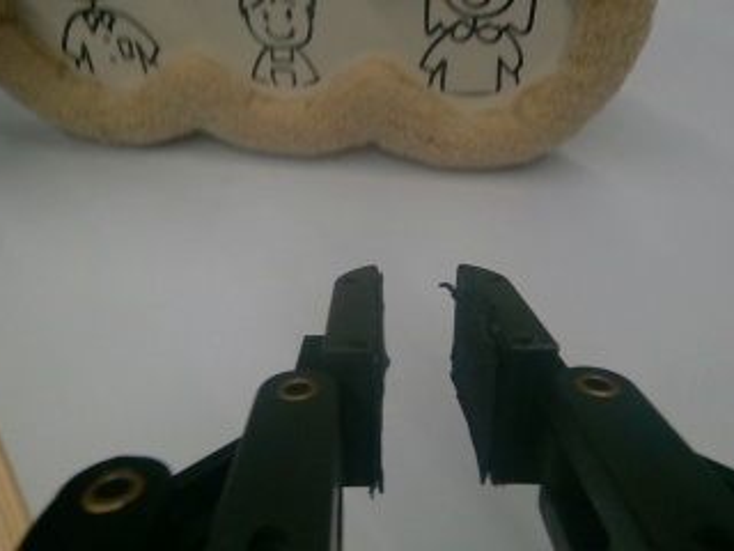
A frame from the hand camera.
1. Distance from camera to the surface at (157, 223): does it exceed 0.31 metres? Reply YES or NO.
NO
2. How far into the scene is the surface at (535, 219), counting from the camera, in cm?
22.6 centimetres
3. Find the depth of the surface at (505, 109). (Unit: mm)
224 millimetres
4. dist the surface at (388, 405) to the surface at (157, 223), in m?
0.132 metres
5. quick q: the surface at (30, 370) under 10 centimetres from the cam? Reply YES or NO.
NO
